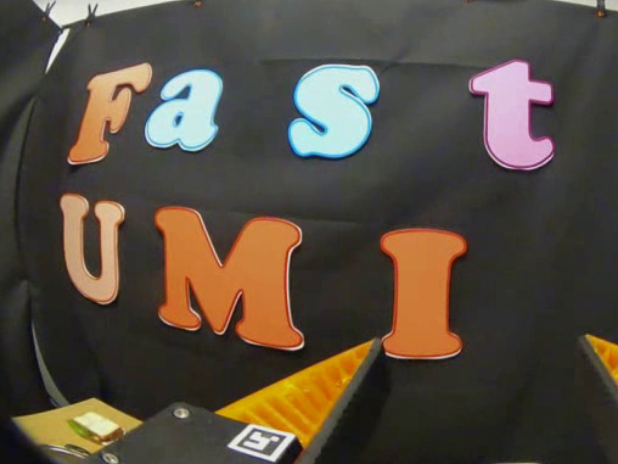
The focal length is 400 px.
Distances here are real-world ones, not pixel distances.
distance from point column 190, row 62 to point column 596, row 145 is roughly 94.6 cm
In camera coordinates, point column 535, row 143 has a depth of 60.7 cm.
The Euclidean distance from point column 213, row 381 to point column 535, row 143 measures 87.8 cm.
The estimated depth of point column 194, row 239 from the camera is 76.3 cm.
